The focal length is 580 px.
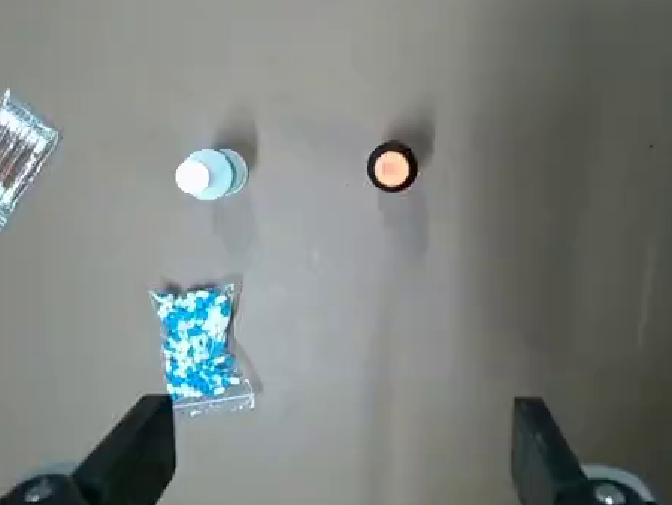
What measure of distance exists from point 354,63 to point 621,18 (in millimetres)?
260

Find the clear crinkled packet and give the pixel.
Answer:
[0,162]

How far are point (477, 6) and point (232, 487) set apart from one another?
562 mm

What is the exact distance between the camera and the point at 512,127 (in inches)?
21.72

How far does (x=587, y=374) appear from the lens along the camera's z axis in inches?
22.95

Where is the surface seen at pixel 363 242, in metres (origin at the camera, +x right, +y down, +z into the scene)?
(0.029, -0.010, 0.589)

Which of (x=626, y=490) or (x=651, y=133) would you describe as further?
(x=651, y=133)

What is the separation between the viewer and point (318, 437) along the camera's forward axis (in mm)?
629

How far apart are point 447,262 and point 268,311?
0.19 meters

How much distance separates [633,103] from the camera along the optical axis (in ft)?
1.75

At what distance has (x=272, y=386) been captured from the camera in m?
0.63

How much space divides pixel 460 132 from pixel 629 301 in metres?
0.24

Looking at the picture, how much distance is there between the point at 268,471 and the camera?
64.3cm

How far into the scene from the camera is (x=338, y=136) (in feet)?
1.88

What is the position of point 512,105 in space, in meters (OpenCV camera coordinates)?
(0.173, -0.144, 0.548)

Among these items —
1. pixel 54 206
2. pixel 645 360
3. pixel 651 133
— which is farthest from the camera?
pixel 54 206

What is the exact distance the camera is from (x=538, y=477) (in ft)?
0.38

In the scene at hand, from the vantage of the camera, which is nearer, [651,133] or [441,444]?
[651,133]
